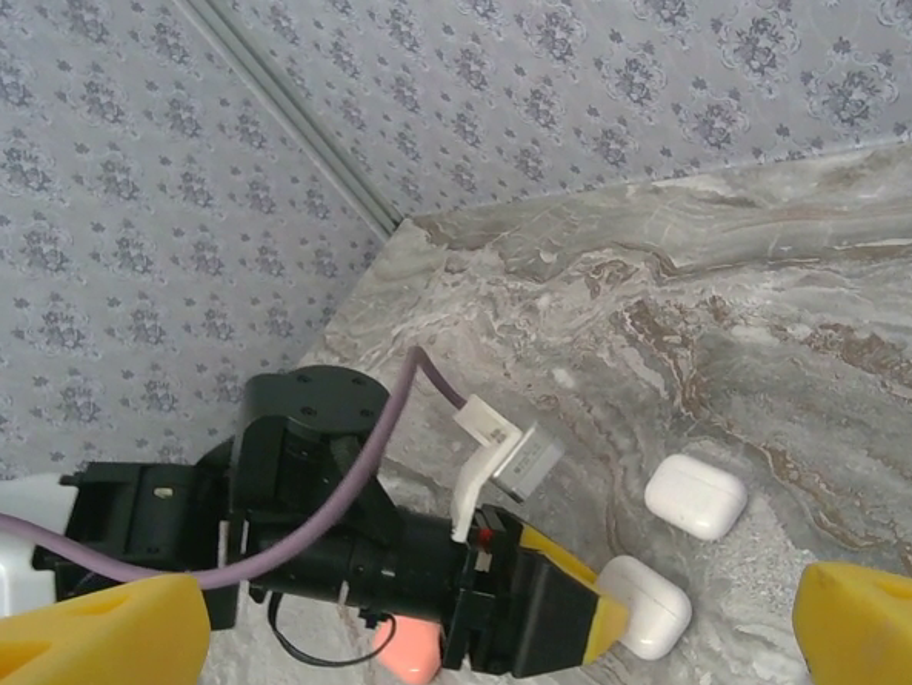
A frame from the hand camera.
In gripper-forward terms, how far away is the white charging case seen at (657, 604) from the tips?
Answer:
Around 18.1 cm to go.
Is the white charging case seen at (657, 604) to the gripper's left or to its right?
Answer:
That's right.
